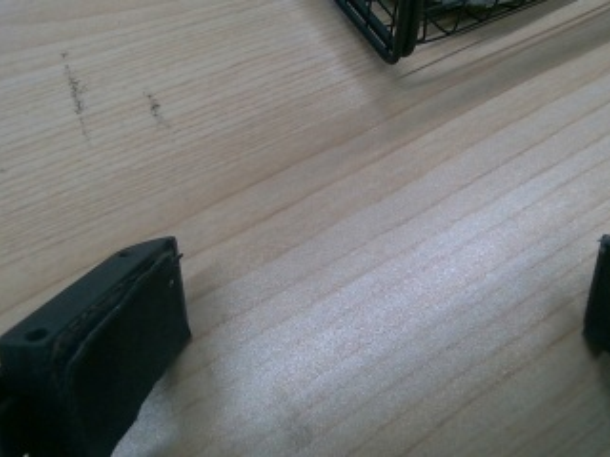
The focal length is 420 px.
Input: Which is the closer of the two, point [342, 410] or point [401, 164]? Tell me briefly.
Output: Point [342, 410], it seems.
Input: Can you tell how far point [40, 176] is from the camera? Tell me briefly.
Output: 125 mm, roughly.
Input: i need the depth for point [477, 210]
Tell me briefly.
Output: Estimated at 108 mm.
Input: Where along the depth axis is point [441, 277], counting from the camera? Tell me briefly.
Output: That's 101 mm.
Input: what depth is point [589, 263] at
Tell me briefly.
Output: Roughly 99 mm from the viewpoint.
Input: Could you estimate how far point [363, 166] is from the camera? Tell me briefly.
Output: 118 mm from the camera.
